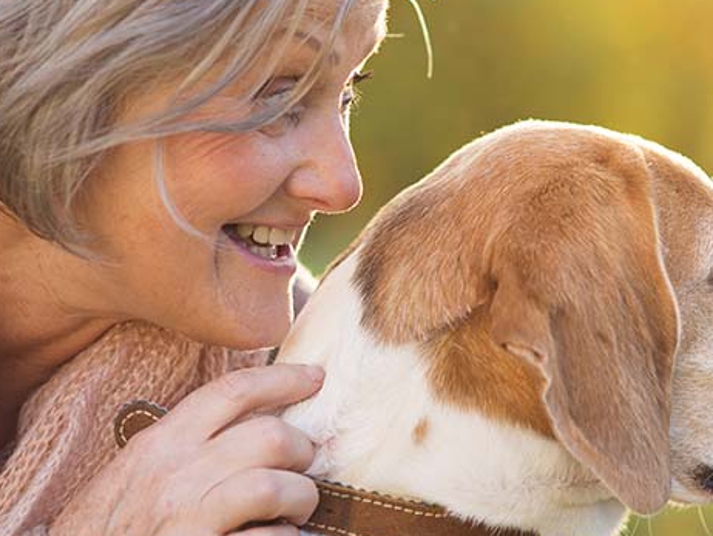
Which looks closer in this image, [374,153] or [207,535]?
[207,535]

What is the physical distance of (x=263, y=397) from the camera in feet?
7.68

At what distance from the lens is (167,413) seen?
2.44m

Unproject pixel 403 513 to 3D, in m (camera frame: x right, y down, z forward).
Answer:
(0.06, 0.33, 2.29)

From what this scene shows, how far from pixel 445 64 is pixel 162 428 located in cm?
1390

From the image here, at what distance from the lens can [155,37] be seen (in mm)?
2368

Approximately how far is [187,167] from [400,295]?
37cm

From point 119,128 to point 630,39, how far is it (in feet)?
53.0

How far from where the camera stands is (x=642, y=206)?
2394 mm

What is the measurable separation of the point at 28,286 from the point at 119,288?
193 millimetres

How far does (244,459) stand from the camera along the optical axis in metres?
2.26

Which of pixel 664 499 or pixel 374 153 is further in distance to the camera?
pixel 374 153

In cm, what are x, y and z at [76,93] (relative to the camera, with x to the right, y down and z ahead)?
(-39, -25, 239)

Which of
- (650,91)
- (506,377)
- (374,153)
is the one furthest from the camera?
(650,91)

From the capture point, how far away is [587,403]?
2.20m

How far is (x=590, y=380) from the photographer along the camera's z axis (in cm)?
221

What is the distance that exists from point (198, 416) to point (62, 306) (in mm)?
458

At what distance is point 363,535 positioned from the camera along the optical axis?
7.53 ft

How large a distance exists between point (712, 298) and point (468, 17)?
13.9 metres

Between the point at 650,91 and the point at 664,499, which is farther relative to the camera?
the point at 650,91

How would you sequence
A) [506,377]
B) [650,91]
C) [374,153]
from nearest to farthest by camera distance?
[506,377]
[374,153]
[650,91]

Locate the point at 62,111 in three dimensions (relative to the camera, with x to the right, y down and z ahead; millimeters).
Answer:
(-413, -220, 2398)

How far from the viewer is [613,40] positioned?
56.7 ft
